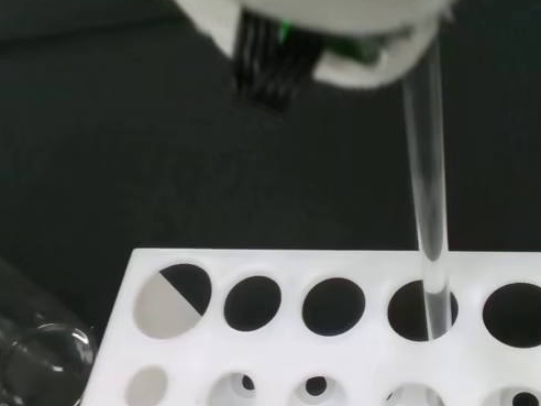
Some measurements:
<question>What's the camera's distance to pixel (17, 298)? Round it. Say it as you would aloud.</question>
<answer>Thirty centimetres</answer>
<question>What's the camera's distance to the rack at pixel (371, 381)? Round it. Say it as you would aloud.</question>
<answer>Twenty centimetres</answer>
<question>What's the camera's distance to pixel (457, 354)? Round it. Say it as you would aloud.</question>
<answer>Nineteen centimetres</answer>
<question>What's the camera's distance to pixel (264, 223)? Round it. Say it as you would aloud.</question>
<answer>Thirty-six centimetres</answer>
